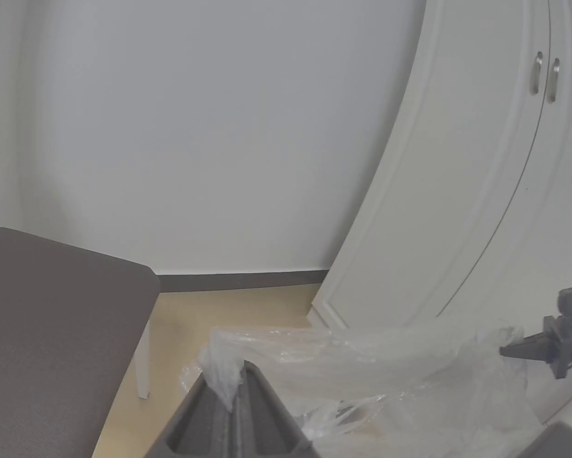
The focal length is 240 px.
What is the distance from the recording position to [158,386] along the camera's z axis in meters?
0.507

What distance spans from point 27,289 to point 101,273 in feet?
0.361

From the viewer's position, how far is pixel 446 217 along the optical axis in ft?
1.903

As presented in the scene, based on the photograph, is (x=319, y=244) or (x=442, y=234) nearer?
(x=442, y=234)

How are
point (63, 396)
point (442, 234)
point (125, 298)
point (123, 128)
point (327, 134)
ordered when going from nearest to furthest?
1. point (63, 396)
2. point (125, 298)
3. point (123, 128)
4. point (442, 234)
5. point (327, 134)

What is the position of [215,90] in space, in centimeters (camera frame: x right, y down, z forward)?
(-18.0, -39.3, 59.2)

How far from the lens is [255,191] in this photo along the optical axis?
2.686 feet

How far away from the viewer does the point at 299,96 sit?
0.726 m

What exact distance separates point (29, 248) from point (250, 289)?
0.879 m

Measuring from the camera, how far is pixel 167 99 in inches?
21.13

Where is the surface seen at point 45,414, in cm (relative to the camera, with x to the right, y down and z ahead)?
(-19.1, 15.9, 9.6)

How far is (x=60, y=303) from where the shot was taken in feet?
0.645

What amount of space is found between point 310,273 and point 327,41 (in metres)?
0.985

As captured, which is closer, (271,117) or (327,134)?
(271,117)

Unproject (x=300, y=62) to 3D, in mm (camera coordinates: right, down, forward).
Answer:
(69, -518, 671)

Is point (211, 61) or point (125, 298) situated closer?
point (125, 298)

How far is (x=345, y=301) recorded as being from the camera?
2.744 feet

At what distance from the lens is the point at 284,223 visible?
95.8 cm

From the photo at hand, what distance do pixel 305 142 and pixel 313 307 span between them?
0.650 meters

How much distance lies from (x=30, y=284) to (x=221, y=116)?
619 mm

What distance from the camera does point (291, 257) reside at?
1081mm

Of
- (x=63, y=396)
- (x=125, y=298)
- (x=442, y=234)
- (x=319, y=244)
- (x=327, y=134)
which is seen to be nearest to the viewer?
(x=63, y=396)

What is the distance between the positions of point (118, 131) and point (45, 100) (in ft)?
0.721
